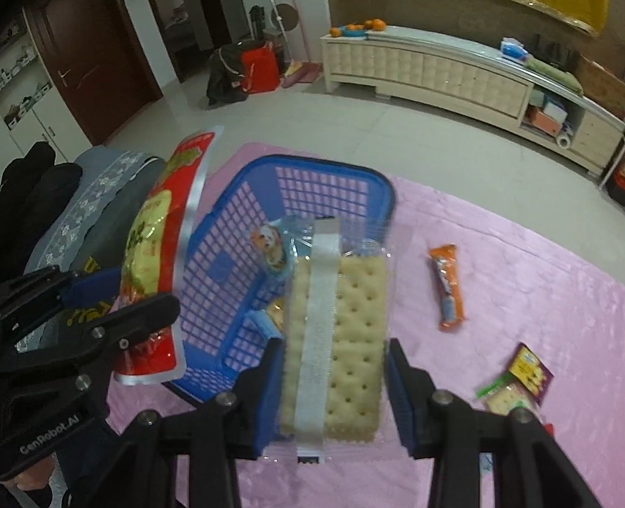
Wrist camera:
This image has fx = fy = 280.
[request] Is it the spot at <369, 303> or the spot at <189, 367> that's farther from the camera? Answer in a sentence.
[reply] Of the spot at <369, 303> and the spot at <189, 367>, the one sitting further away is the spot at <189, 367>.
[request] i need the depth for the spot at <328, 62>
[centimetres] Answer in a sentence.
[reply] The camera is separated from the spot at <328, 62> by 133.3cm.
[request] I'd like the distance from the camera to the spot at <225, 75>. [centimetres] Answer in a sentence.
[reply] The depth of the spot at <225, 75> is 147.0cm.
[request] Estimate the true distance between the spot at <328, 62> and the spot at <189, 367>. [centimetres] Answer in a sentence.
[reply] The spot at <328, 62> and the spot at <189, 367> are 165.3cm apart.
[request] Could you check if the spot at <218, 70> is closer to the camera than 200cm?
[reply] yep
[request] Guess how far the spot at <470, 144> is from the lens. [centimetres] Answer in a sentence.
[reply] Relative to the camera, the spot at <470, 144> sits at a depth of 110.2cm.
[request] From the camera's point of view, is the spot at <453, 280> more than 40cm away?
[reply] nope
